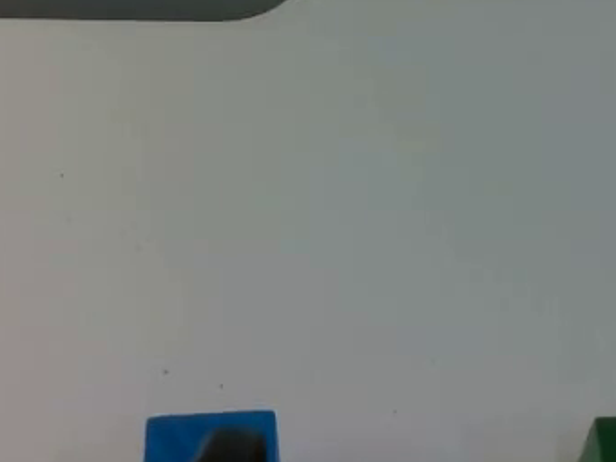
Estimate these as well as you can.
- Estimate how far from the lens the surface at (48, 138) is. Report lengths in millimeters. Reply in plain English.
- The z-distance from the camera to the surface at (48, 138) is 589mm.
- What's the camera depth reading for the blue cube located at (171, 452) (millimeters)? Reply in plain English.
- Seen from the camera, the blue cube located at (171, 452) lies at a depth of 416mm.
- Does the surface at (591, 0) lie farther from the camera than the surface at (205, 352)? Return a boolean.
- True
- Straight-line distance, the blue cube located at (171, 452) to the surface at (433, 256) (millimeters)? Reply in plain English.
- The direct distance between the blue cube located at (171, 452) and the surface at (433, 256) works out to 178mm.
